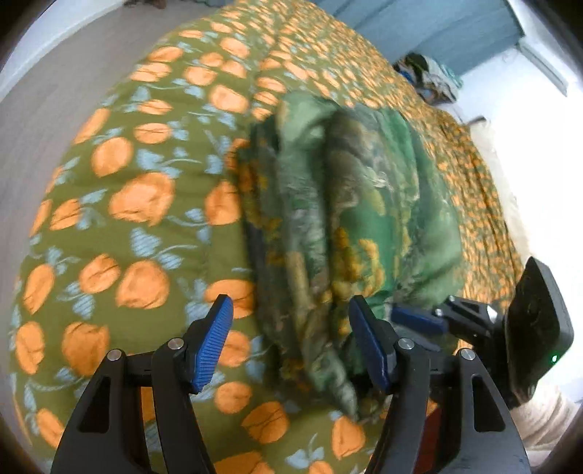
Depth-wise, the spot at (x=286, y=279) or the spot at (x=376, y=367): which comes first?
The spot at (x=376, y=367)
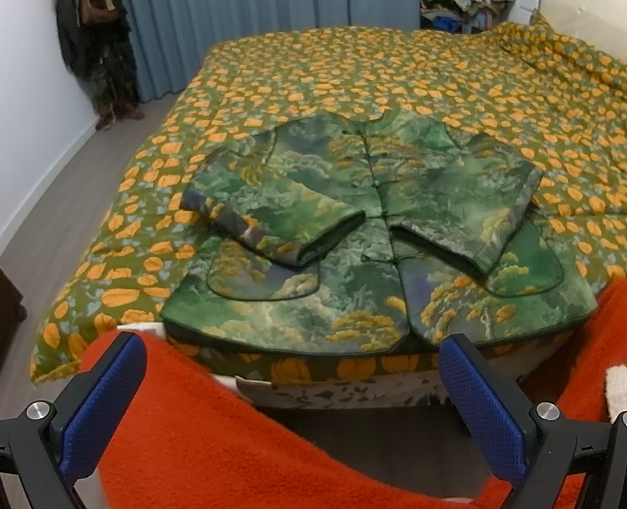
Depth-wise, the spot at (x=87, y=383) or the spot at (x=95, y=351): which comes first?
The spot at (x=87, y=383)
